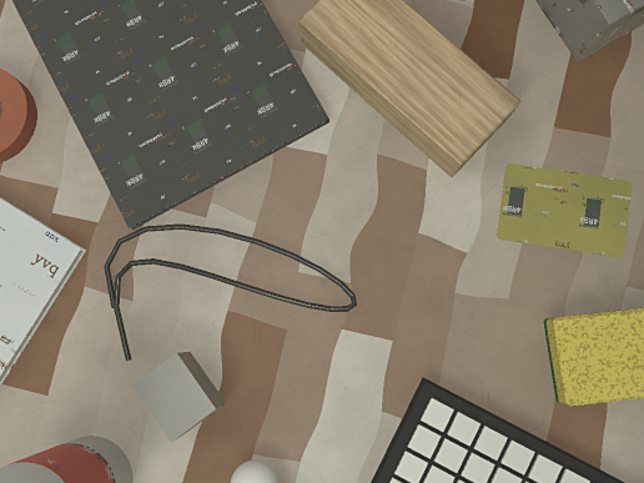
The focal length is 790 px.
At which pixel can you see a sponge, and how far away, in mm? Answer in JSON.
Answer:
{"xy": [620, 355], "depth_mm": 508}

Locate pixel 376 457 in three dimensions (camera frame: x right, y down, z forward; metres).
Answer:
(0.036, 0.144, 0.531)

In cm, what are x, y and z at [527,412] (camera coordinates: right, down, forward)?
(13.7, 11.4, 53.2)

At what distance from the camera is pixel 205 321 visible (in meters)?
0.545

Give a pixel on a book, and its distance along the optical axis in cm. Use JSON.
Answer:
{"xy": [159, 55], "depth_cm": 55.7}

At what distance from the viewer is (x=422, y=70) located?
51.6cm

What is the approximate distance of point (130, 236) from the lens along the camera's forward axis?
0.549m

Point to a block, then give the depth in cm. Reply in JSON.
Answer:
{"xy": [406, 69], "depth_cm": 51.6}

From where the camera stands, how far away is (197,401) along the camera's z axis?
1.621ft

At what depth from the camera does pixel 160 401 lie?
0.495m

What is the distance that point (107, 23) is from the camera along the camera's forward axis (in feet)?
1.840

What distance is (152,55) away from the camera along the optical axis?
1.827 ft

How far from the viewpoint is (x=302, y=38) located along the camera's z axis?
0.550 m
